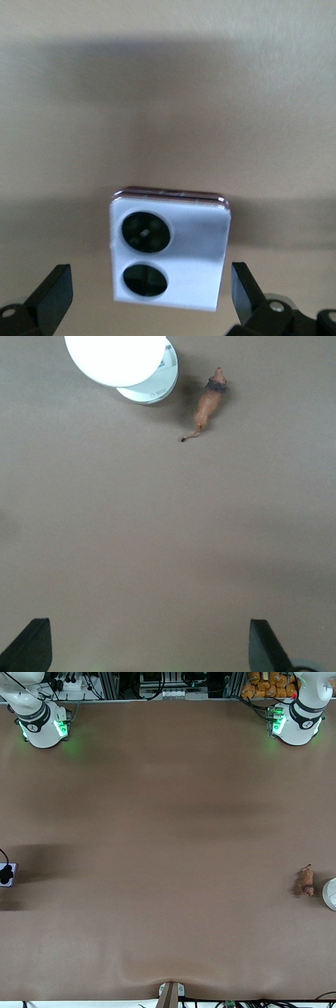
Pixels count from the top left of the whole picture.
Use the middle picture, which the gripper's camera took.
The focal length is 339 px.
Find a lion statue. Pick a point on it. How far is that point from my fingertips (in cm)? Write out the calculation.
Where the fingertips would meet: at (150, 639), depth ≈ 16.4 cm
Lion statue: at (207, 403), depth ≈ 55.3 cm
Forward = object depth − fingertip depth = 55.3 − 16.4 = 38.9 cm
Right of the fingertips ≈ 6.9 cm
Down from the fingertips ≈ -24.0 cm
Total distance = √(forward² + right² + down²) = √(38.9² + 6.9² + (-24.0)²) = 46.2 cm
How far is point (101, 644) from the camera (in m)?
0.710
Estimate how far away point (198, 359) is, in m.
0.594
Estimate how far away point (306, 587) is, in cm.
66.8
